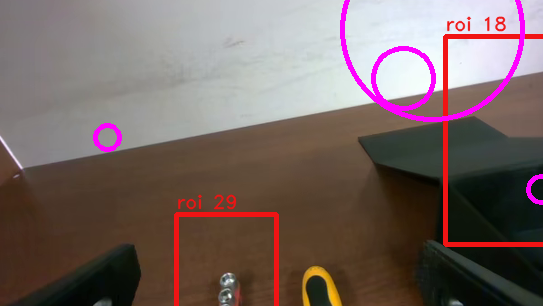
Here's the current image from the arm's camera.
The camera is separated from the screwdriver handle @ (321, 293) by 23.4 centimetres.
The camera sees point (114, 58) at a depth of 55.5 centimetres.
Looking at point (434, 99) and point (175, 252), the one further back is point (434, 99).
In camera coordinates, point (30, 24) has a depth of 52.3 centimetres.
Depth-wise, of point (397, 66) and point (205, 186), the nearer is point (205, 186).
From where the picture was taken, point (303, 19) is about 54.1 centimetres away.
